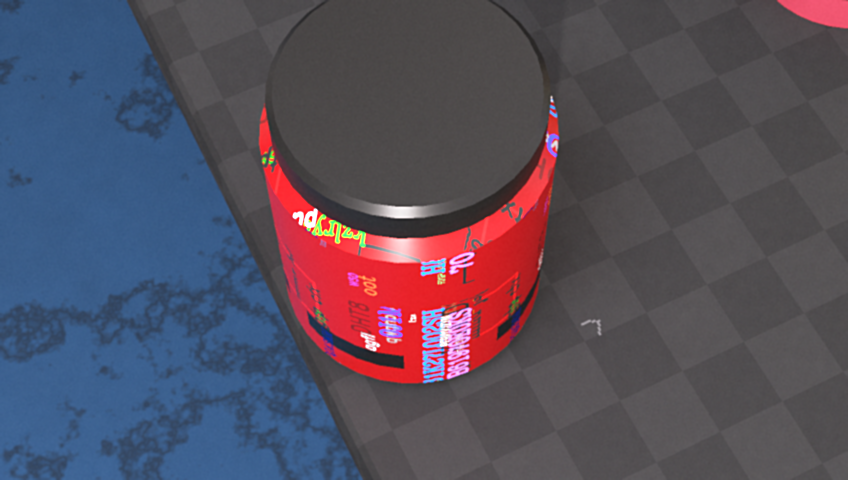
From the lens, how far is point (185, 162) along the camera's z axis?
1350 millimetres

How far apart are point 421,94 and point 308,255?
5.5 centimetres

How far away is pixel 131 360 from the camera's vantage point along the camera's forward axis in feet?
4.14

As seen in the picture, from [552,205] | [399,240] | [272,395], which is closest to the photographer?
[399,240]

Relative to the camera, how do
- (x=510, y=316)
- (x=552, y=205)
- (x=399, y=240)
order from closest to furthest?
(x=399, y=240)
(x=510, y=316)
(x=552, y=205)

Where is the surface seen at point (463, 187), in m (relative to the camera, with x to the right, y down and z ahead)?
(0.010, -0.013, 0.376)

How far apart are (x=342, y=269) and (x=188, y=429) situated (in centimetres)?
86.1

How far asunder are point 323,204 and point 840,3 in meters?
0.23

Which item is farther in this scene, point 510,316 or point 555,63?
point 555,63

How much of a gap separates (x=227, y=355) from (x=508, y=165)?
91.0 cm

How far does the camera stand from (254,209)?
49.5 centimetres

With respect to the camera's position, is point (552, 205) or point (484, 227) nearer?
point (484, 227)

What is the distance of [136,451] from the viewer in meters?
1.22

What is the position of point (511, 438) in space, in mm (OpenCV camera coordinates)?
(26, 60, 457)

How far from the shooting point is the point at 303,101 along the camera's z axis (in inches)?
15.27

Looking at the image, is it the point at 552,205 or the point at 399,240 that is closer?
the point at 399,240

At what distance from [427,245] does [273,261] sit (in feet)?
0.36

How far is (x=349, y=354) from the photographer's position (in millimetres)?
452

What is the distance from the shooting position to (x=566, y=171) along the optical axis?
501 millimetres

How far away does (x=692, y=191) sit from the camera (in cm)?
49.7

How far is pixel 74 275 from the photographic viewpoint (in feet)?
4.26

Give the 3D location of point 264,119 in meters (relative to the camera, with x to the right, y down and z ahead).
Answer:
(-0.043, -0.032, 0.408)

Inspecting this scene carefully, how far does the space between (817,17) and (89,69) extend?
0.98m
